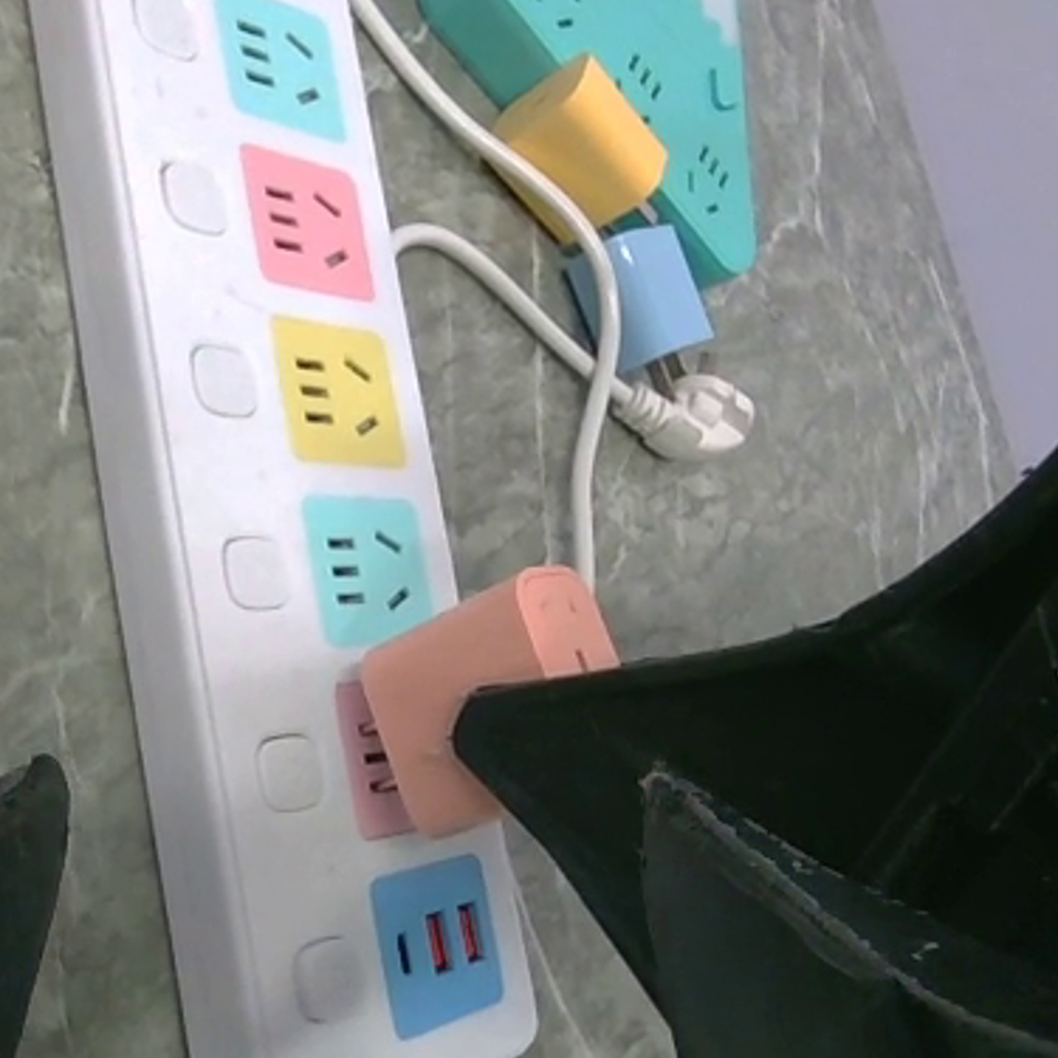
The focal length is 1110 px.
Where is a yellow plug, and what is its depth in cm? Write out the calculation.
Location: (576, 128)
Endpoints: (537, 85), (633, 206)
Size in the image = sqrt((633 - 537)^2 + (206 - 85)^2) = 154 px
True size: about 4.8 cm
Depth = focal length * true size / size in the image = 1110 * 4.8 / 154 = 34.6 cm
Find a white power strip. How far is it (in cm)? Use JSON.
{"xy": [345, 946], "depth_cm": 22.5}
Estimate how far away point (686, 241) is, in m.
0.388
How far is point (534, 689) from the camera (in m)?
0.189
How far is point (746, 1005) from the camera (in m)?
0.106
